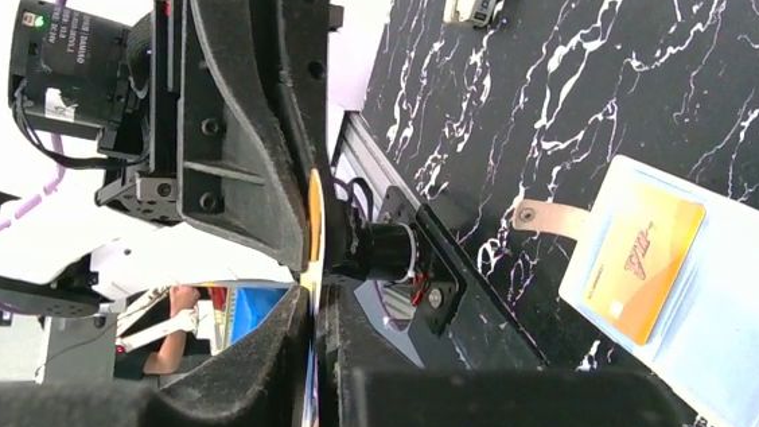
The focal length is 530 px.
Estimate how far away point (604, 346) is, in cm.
33.6
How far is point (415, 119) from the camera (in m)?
0.605
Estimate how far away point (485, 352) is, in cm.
45.9
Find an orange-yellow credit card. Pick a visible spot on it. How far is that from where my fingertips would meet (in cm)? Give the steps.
Where the fingertips would meet: pixel (315, 291), depth ~ 14.9 cm
Orange-yellow credit card: pixel (656, 225), depth ~ 29.9 cm
Forward = object depth - fingertip depth = 29.9 - 14.9 = 15.0 cm
Right of the fingertips ~ 18.5 cm
Down from the fingertips ~ -2.0 cm
Total distance = sqrt(forward**2 + right**2 + down**2) = sqrt(15.0**2 + 18.5**2 + (-2.0)**2) = 23.9 cm
